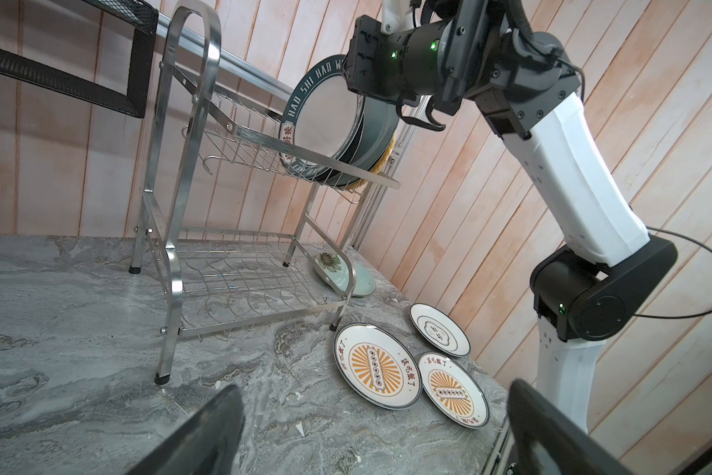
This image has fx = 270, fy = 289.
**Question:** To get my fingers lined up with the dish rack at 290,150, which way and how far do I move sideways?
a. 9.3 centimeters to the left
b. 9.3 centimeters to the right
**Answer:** a. 9.3 centimeters to the left

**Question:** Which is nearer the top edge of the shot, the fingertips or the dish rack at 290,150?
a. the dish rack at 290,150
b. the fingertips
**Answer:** a. the dish rack at 290,150

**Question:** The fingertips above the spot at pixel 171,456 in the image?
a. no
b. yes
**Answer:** b. yes

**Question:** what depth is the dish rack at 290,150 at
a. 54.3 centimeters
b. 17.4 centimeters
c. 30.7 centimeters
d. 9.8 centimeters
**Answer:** c. 30.7 centimeters

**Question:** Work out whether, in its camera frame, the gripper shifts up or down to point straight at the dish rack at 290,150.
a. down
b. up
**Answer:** b. up

